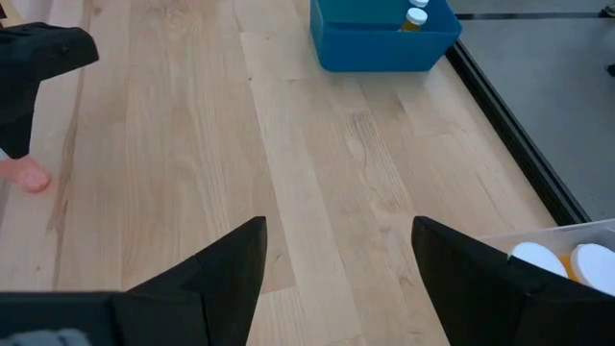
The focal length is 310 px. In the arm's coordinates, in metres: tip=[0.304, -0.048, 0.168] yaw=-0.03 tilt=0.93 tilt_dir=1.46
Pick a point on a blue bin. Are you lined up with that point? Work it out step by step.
Blue bin: at (361, 43)
Going straight down, the gripper lands at: (296, 310)
Gap right in the image ≈ 0.067 m
Gap up in the image ≈ 0.294 m
Image right, in the arm's axes = (cos(yaw), sin(yaw)) = (cos(-0.03), sin(-0.03)) = (1.000, -0.030)
Image up, in the arm's axes = (-sin(yaw), cos(yaw)) = (0.030, 1.000)
Move = gap right * image right + gap up * image up = 0.067 * (1.000, -0.030) + 0.294 * (0.030, 1.000) = (0.076, 0.292) m
Goal = tip + move = (0.304, -0.048) + (0.076, 0.292) = (0.380, 0.244) m
Length of the move = sqrt(0.076^2 + 0.292^2) = 0.302 m
Lined up (within 0.02 m)? 0.302 >= 0.02, so no
